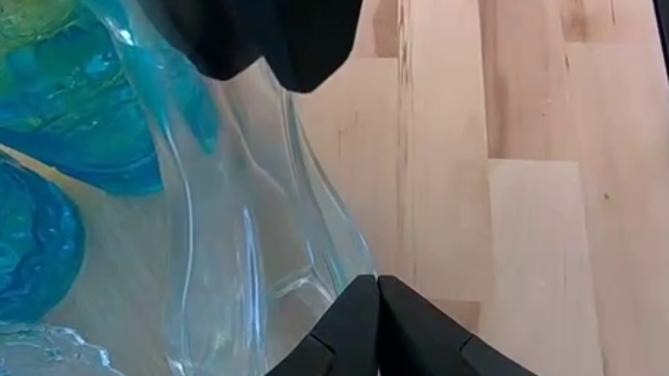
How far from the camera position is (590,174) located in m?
0.231

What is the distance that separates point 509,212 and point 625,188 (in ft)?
0.192

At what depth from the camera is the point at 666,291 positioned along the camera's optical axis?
0.689ft

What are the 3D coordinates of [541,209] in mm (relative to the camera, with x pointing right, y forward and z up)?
(99, 225, -10)

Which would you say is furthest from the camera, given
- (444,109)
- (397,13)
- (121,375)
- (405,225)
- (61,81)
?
(397,13)

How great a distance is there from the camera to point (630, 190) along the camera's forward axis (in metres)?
0.227

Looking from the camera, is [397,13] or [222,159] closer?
[222,159]

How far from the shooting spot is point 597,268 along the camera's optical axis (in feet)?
0.705

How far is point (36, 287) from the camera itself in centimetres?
16.3

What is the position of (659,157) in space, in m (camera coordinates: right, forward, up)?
(0.160, 0.233, 0.015)

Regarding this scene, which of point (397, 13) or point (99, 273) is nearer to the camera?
point (99, 273)

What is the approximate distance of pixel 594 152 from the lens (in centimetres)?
23.5

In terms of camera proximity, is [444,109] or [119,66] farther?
[444,109]

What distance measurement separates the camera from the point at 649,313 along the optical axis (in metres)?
0.207

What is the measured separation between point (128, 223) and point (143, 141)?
5.5cm

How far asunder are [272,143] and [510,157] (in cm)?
11.6

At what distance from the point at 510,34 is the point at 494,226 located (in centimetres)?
11.0

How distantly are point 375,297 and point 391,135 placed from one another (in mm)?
160

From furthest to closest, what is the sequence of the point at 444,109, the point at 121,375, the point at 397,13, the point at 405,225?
the point at 397,13
the point at 444,109
the point at 405,225
the point at 121,375

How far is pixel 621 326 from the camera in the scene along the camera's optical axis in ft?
0.673

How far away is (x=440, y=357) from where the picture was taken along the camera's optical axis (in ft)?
0.215

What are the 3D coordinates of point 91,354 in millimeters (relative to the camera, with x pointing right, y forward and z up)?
(-98, 188, -67)
